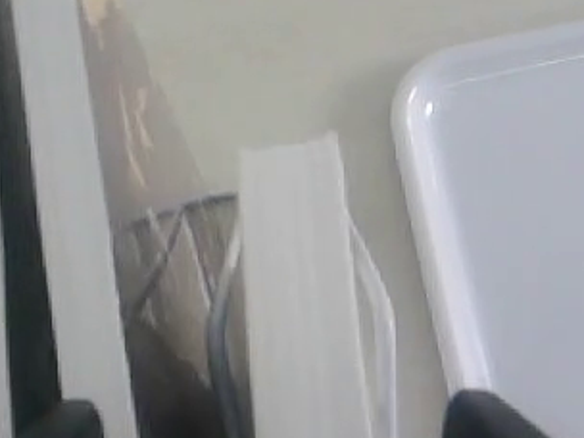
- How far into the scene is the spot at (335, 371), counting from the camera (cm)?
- Estimated at 14.7 cm.
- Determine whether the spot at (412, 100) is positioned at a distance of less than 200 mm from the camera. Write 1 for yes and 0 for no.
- 0
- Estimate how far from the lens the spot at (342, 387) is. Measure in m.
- The depth is 0.146 m.
